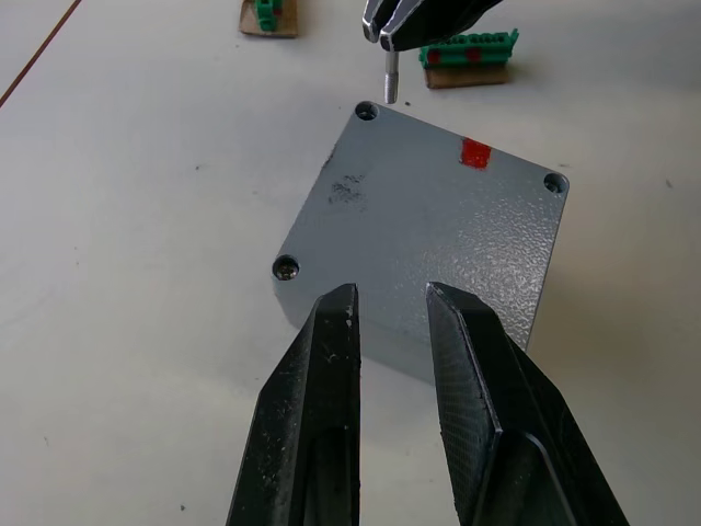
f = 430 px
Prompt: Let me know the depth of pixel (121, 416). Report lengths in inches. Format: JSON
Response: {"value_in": 6.2}

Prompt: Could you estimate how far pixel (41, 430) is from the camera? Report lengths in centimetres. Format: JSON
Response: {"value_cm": 15.5}

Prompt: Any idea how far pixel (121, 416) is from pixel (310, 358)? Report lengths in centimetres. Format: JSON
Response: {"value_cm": 12.7}

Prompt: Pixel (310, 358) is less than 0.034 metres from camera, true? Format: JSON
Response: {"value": false}

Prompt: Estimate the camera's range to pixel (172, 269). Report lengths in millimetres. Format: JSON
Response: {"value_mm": 180}

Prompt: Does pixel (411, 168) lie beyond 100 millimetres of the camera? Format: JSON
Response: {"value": true}

